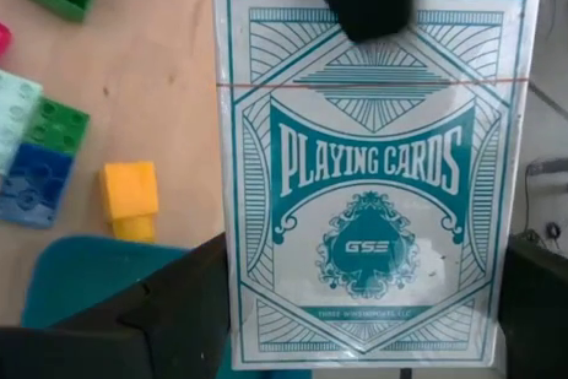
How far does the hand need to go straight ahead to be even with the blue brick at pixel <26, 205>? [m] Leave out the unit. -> 0.123
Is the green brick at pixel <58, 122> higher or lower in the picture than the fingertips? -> higher
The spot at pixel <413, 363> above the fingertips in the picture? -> no
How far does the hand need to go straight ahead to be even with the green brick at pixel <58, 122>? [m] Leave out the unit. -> 0.158
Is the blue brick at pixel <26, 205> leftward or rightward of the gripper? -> left
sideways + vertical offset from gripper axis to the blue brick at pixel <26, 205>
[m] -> left: 0.191 / down: 0.045
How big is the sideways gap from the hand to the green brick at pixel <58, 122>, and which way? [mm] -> left: 183
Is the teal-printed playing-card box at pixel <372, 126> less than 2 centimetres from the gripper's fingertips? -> no
